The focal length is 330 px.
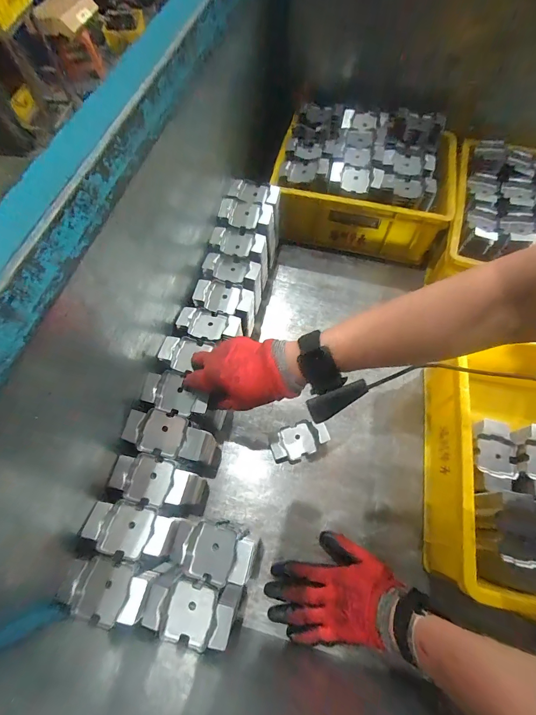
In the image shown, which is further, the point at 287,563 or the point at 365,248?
the point at 365,248

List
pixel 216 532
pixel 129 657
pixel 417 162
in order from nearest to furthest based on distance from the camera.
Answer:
pixel 129 657 < pixel 216 532 < pixel 417 162

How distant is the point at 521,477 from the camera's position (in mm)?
451

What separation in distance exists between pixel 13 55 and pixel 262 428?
7.188ft

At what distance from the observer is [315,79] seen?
28.53 inches

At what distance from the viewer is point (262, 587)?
45.7 centimetres

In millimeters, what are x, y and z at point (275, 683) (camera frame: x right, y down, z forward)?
(7, 311, 313)

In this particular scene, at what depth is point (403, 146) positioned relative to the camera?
621 millimetres

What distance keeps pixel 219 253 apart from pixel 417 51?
507 millimetres

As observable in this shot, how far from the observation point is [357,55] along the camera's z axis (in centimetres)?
62.4

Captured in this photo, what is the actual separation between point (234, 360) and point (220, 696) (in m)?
0.296

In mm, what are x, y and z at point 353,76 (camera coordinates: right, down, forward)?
(177, -584, 682)

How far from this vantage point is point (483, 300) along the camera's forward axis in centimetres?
28.8

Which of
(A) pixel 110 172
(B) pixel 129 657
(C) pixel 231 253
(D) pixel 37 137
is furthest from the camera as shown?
(D) pixel 37 137

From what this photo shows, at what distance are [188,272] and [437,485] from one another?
0.498 meters

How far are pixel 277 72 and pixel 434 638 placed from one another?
1.009 m

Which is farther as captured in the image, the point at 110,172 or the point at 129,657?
the point at 129,657

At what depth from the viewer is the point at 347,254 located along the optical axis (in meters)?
0.692

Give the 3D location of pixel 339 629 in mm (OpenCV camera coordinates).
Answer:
(88, 336, 405)

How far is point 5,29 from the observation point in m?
1.486

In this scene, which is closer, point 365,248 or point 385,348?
point 385,348

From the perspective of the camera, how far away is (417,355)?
12.95 inches

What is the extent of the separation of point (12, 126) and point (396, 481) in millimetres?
2405
